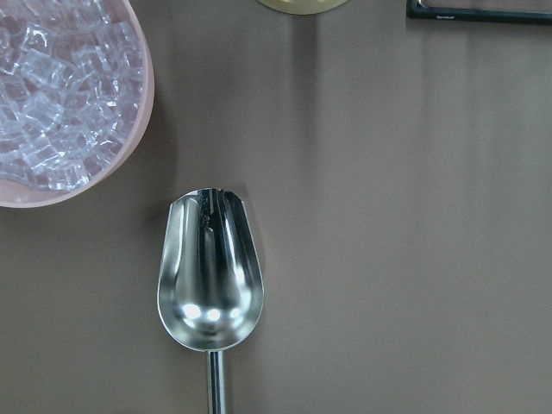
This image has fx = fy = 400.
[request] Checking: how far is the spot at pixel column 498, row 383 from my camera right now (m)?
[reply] 0.406
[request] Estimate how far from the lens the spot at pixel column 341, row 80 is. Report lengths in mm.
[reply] 380
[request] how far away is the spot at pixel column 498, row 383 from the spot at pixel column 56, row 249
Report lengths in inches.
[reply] 18.5
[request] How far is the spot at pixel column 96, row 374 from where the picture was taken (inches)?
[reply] 16.2
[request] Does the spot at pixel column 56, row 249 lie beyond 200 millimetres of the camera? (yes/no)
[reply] Yes
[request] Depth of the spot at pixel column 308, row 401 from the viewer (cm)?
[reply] 41.1
